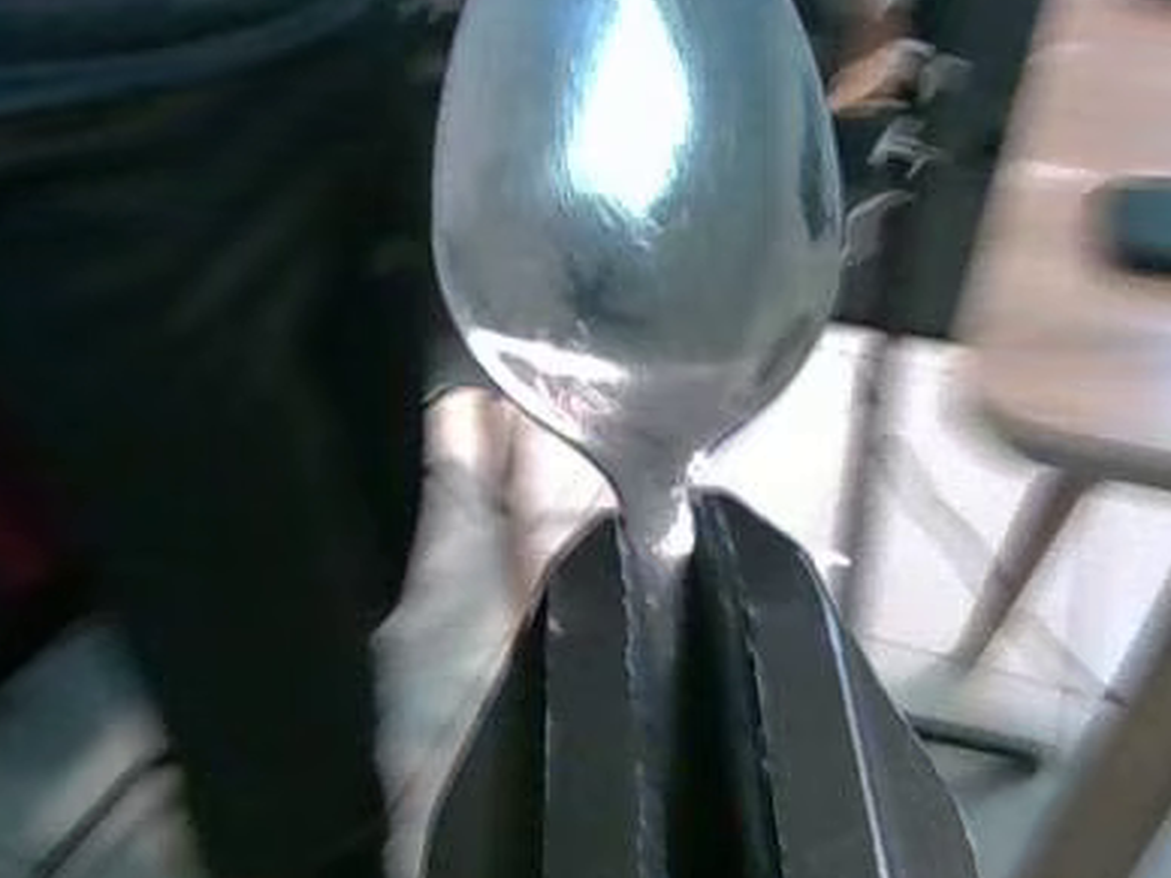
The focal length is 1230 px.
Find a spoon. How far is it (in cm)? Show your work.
Location: (641, 212)
Edge pixels: (439, 265), (837, 265)
Span in pixels = 837 - 439 = 398 px
Real span ≈ 4.1 cm
Depth = focal length * real span / span in pixels = 1230 * 4.1 / 398 = 12.7 cm
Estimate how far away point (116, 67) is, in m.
0.498
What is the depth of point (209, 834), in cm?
76.0
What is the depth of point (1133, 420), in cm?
40.3
